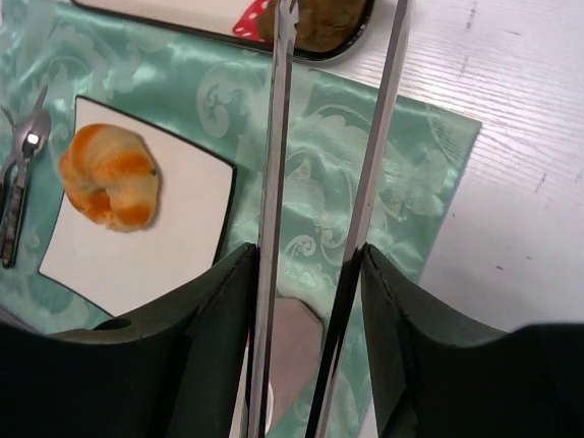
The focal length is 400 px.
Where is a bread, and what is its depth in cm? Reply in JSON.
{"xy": [107, 169], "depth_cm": 36.7}
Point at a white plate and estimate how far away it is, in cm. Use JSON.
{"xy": [120, 271], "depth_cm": 42.6}
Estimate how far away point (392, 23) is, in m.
0.315
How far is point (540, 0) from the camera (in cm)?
27.7
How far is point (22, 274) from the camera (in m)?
0.501
